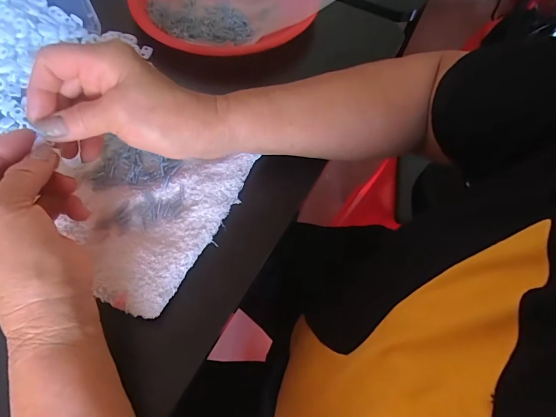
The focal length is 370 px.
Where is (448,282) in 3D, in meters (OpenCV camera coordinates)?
(0.098, 0.043, 0.237)

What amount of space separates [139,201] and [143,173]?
0.096 ft

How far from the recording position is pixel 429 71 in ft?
1.10

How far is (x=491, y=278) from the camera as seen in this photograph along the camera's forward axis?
222 mm

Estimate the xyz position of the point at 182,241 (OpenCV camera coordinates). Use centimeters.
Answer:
(-7.6, 2.6, 28.8)

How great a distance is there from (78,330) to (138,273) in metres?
0.07

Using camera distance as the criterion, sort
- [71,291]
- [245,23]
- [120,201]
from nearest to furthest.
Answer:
[71,291]
[120,201]
[245,23]

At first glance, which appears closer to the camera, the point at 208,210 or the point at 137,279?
the point at 137,279

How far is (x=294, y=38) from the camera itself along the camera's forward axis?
1.368ft

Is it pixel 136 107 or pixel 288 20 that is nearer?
pixel 136 107

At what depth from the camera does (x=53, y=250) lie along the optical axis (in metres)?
0.21

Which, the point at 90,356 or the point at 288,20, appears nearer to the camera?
the point at 90,356

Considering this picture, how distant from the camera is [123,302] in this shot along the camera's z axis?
0.26 m

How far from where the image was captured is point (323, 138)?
305 mm

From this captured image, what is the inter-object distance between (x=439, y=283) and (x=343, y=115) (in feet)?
0.47

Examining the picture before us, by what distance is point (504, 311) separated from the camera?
20.4 cm

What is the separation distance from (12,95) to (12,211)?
0.21 metres

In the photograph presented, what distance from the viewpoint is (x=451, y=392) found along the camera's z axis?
0.667ft

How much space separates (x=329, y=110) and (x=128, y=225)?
188mm

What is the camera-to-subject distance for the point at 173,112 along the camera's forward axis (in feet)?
0.78

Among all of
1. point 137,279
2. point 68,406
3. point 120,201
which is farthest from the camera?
point 120,201

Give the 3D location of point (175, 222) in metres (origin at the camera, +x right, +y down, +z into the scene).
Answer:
(-0.084, 0.011, 0.295)

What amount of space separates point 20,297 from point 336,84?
27.4 cm
